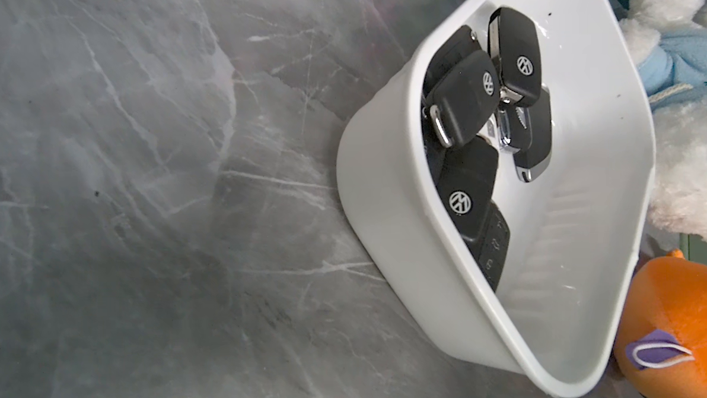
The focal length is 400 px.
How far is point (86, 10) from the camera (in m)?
0.147
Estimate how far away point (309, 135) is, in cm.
19.4
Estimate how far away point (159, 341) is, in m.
0.142
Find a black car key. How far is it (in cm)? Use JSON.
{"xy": [515, 50], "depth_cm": 25.5}
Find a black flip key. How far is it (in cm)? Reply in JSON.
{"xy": [464, 97], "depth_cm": 21.0}
